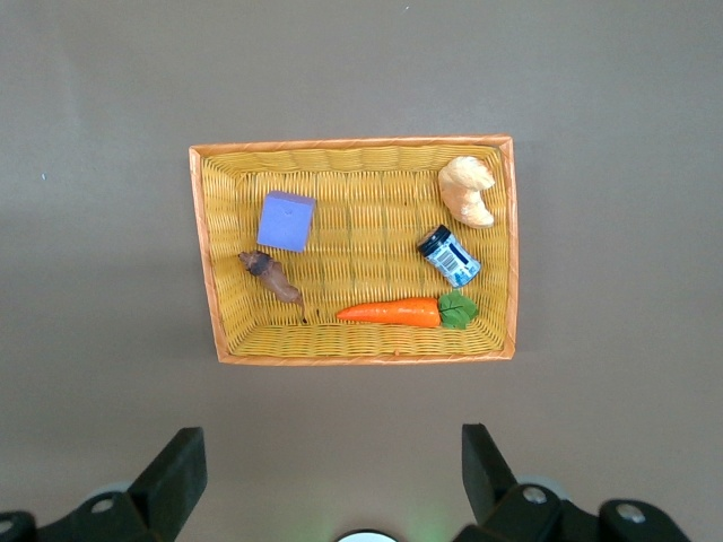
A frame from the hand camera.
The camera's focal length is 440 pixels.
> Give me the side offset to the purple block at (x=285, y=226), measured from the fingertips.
Roughly 83mm to the left.
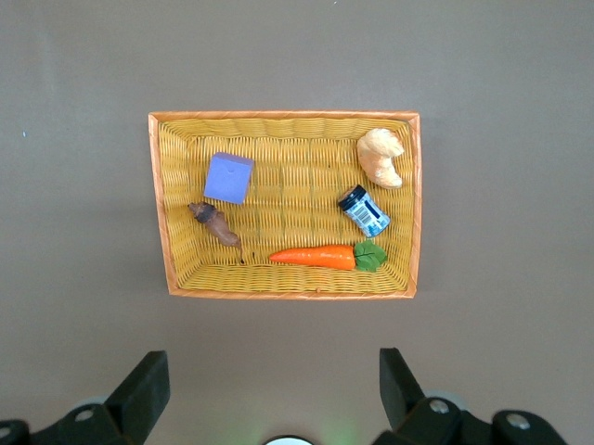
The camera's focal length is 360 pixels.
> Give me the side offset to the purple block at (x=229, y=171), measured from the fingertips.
Roughly 88mm to the left.
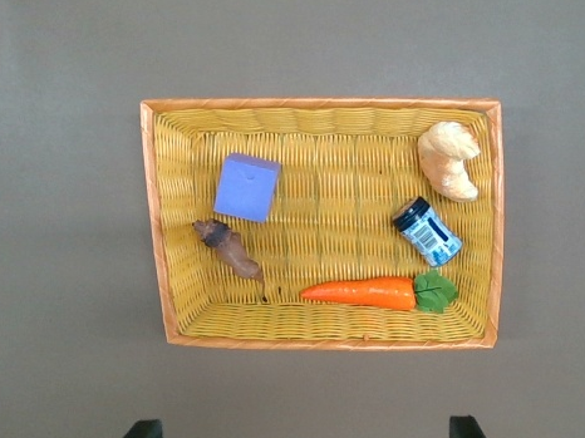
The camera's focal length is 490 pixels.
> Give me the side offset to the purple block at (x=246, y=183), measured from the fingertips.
Roughly 89mm to the left.
